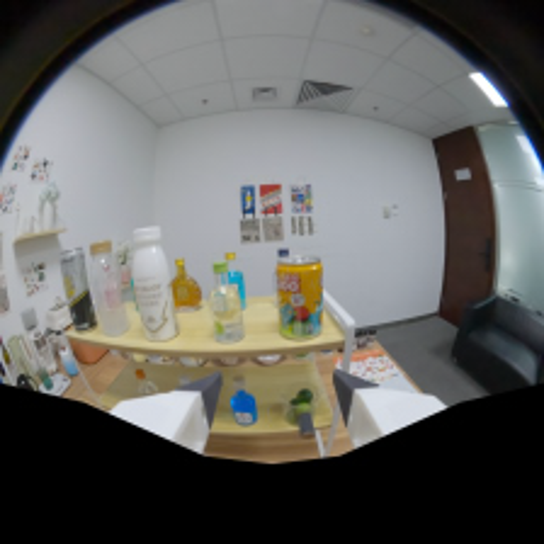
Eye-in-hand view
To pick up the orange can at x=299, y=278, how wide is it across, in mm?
approximately 50 mm
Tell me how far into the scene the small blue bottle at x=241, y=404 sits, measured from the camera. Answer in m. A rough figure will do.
approximately 0.27 m
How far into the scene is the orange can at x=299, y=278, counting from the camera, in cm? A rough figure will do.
approximately 23 cm
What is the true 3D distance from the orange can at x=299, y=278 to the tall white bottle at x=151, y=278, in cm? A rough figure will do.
approximately 18 cm
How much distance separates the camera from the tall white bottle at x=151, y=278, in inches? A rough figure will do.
approximately 9 in
